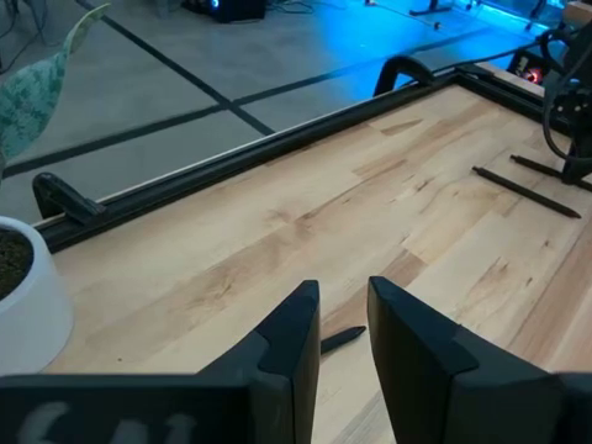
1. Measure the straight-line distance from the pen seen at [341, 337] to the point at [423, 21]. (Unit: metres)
4.61
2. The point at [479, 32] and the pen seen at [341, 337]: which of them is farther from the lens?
point at [479, 32]
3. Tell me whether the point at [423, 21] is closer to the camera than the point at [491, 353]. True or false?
False.
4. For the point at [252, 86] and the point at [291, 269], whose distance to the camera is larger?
point at [252, 86]
